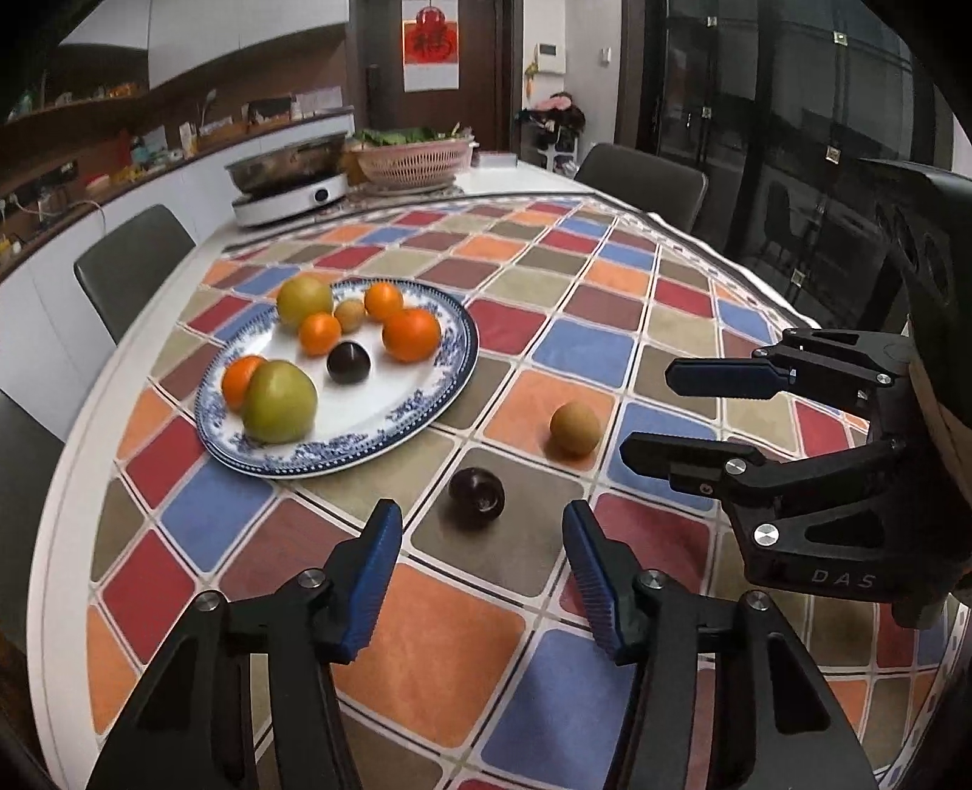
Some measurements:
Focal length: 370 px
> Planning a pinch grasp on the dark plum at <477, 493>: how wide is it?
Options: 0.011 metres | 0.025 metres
0.025 metres
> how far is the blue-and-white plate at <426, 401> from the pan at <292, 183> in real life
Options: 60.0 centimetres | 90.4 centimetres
60.0 centimetres
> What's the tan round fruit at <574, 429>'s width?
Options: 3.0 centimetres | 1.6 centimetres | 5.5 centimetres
3.0 centimetres
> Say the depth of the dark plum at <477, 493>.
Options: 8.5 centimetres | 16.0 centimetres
16.0 centimetres
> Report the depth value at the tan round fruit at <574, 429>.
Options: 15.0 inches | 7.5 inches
7.5 inches
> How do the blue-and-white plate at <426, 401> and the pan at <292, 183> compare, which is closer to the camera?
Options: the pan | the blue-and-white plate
the blue-and-white plate
